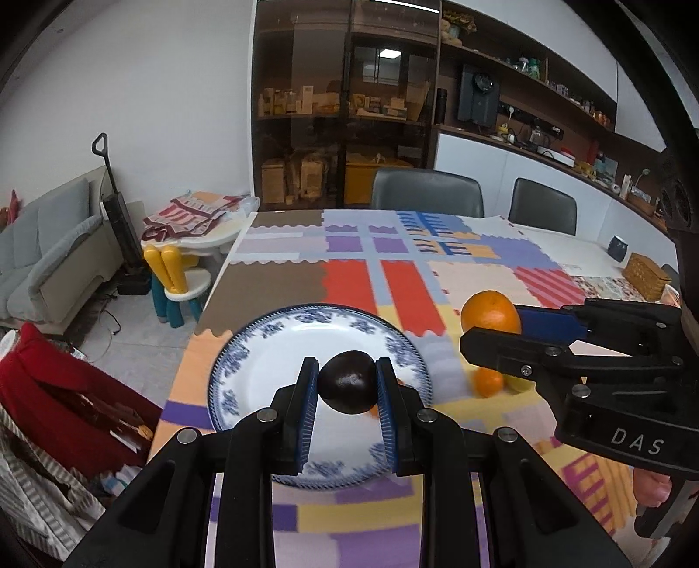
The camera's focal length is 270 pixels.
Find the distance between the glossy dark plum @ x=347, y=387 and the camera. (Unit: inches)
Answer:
Estimated at 4.2in.
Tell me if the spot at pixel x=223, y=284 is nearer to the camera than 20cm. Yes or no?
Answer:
no
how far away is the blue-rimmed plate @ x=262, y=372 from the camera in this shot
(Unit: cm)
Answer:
About 25.8cm.
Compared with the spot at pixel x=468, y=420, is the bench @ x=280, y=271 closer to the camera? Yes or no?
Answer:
no
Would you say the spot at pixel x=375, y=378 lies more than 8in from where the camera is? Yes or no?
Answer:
no
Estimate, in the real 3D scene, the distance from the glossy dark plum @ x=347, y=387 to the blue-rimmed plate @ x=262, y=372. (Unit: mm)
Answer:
Roughly 179mm in a straight line.
